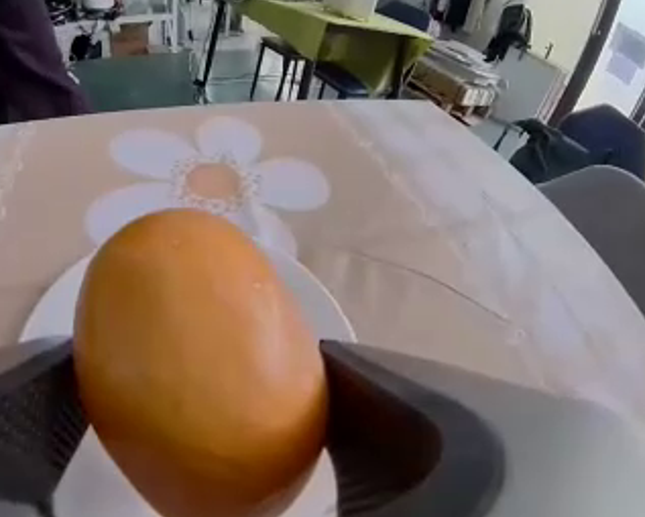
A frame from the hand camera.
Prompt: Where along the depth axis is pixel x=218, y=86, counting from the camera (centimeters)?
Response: 195.8 cm from the camera.

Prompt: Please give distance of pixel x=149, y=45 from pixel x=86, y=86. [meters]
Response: Around 1.065 m.

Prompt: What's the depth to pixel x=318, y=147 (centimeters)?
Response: The depth is 26.3 cm.

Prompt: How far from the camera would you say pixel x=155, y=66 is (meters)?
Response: 1.985 m from the camera.

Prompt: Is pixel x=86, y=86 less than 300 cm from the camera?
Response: yes

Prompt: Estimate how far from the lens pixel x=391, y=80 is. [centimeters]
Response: The depth is 140.2 cm.

